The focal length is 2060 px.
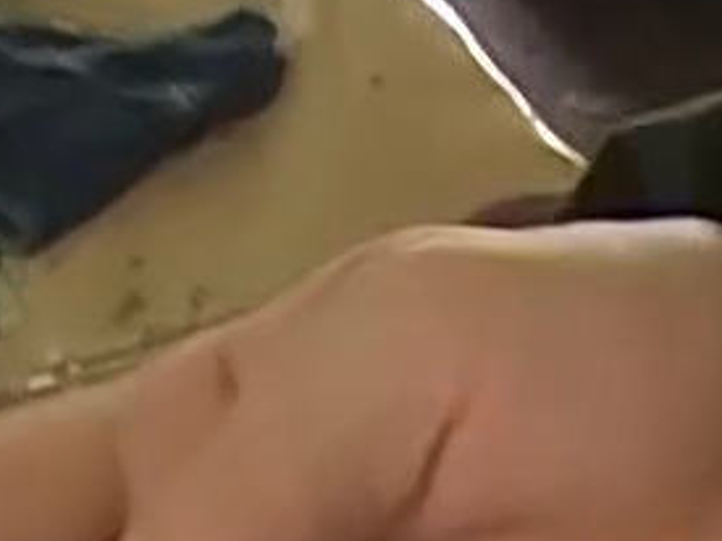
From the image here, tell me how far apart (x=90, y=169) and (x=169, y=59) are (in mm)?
50

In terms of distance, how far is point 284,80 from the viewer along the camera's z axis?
67.5 cm

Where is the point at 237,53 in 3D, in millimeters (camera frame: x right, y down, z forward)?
(-38, -67, 659)

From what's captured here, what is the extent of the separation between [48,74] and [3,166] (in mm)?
43

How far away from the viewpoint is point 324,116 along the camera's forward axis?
64.6cm

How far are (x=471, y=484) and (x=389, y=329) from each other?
1.9cm

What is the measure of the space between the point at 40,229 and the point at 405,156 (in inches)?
4.46

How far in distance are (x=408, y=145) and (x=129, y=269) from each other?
0.321 feet

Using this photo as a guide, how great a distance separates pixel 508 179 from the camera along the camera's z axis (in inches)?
25.04

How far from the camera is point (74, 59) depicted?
643mm

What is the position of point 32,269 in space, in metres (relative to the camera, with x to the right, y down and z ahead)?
(-0.092, 0.000, 0.599)

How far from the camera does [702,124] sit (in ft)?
0.845

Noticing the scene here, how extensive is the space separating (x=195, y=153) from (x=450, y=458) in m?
0.418

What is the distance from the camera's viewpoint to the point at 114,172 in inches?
24.26

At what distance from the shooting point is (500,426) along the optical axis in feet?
0.714

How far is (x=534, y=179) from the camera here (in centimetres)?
63.4

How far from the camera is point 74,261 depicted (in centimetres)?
60.1

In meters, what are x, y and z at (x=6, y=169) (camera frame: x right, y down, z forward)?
(-0.101, -0.028, 0.608)
